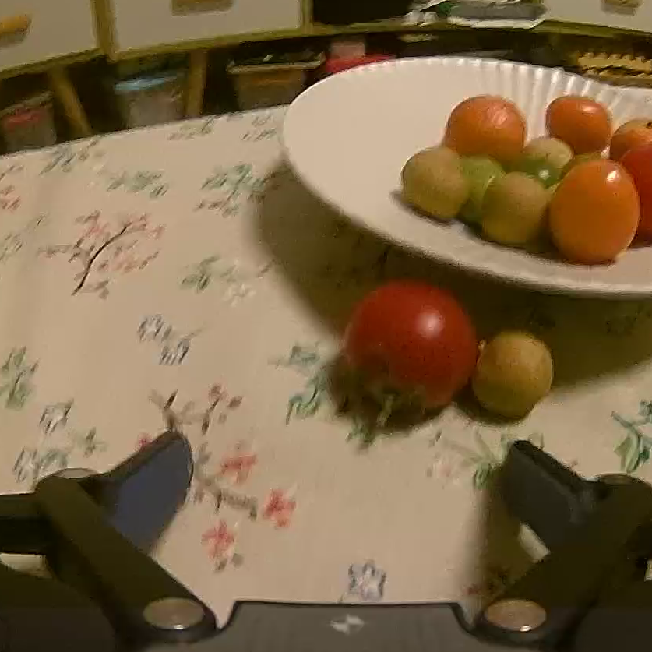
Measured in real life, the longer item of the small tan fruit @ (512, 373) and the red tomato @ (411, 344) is the red tomato.
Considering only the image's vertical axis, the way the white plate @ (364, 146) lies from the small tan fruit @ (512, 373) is up.
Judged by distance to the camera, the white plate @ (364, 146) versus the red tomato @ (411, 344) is farther.
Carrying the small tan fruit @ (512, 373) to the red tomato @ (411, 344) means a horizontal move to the left in the frame.
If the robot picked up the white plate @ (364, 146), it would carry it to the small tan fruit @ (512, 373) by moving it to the right in the frame.
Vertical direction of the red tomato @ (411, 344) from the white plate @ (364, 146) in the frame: down
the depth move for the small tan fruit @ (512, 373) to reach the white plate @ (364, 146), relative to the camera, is farther
